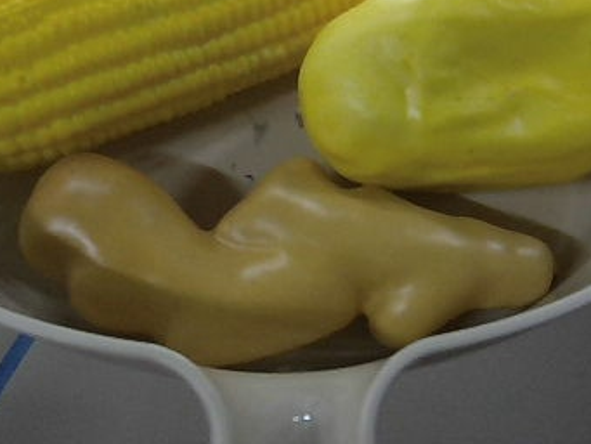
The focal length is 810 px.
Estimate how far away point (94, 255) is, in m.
0.182
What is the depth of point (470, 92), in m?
0.184
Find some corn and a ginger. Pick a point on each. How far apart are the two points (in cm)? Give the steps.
Corn: pixel (101, 42), depth ≈ 20.0 cm
Ginger: pixel (309, 255), depth ≈ 18.3 cm
Gap in the image plane ≈ 7.2 cm
Depth gap = 20.0 - 18.3 = 1.7 cm
Distance = sqrt(gap in the image plane^2 + depth gap^2) = sqrt(7.2^2 + 1.7^2) = 7.4 cm
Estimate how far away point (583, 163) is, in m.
0.192
